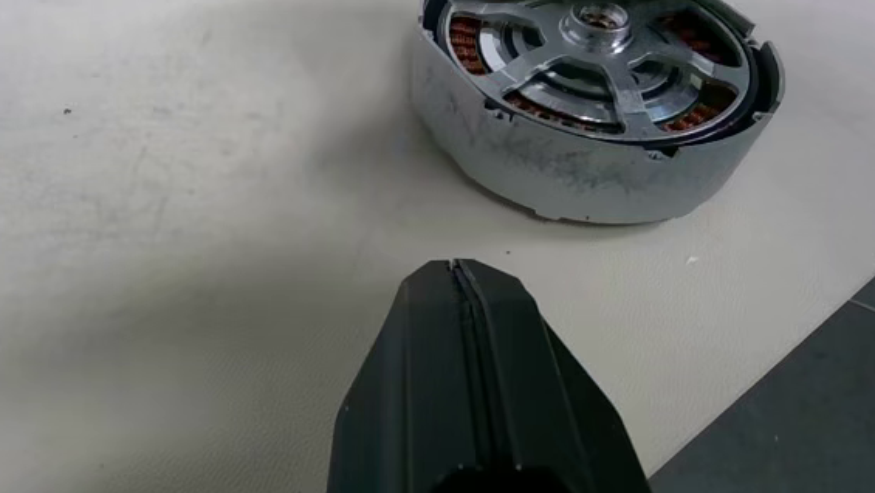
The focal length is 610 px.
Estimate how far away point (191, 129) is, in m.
0.15
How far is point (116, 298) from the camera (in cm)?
12.1
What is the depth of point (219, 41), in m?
0.17
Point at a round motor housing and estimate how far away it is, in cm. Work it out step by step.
Location: (598, 110)
Edges: (414, 100), (779, 100)
Size in the image = 779 - 414 = 365 px
Real size: about 8.2 cm
Distance from the camera = focal length * real size / size in the image = 610 * 8.2 / 365 = 13.7 cm
